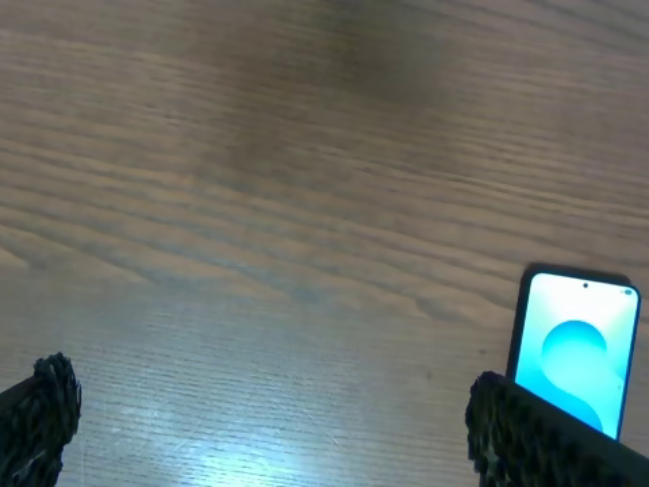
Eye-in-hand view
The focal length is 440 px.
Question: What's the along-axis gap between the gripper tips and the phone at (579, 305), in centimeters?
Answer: 16.0 cm

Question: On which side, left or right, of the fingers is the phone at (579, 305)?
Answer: right

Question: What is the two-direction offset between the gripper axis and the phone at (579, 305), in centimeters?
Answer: right by 19.2 cm, down by 8.3 cm

